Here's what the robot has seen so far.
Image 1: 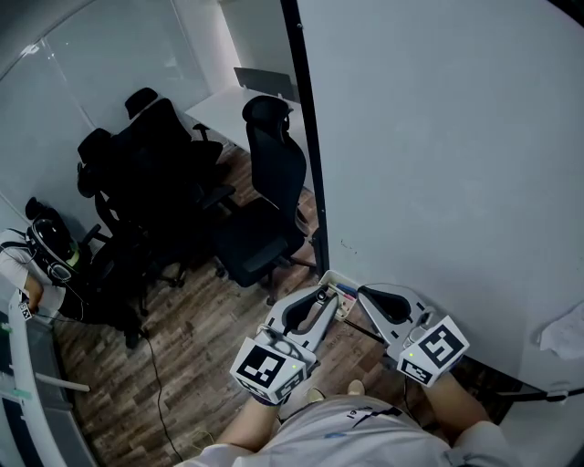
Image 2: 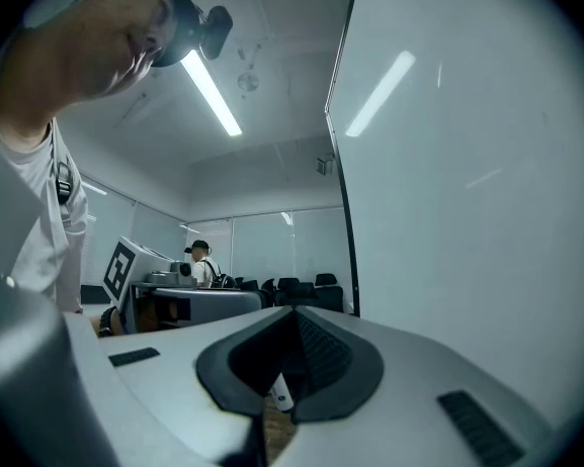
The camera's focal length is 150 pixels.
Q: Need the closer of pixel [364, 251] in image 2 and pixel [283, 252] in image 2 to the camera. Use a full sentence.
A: In the depth comparison of pixel [364, 251] in image 2 and pixel [283, 252] in image 2, the closer one is pixel [364, 251] in image 2.
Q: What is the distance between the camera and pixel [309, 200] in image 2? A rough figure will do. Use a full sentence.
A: The distance between the lens and pixel [309, 200] in image 2 is 2.6 m.
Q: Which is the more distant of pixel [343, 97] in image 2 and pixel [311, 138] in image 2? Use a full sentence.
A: Of pixel [343, 97] in image 2 and pixel [311, 138] in image 2, the camera is farther from pixel [311, 138] in image 2.
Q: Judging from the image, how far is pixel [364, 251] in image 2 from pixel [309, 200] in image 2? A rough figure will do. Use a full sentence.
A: A straight line from pixel [364, 251] in image 2 to pixel [309, 200] in image 2 would be 2.5 m long.
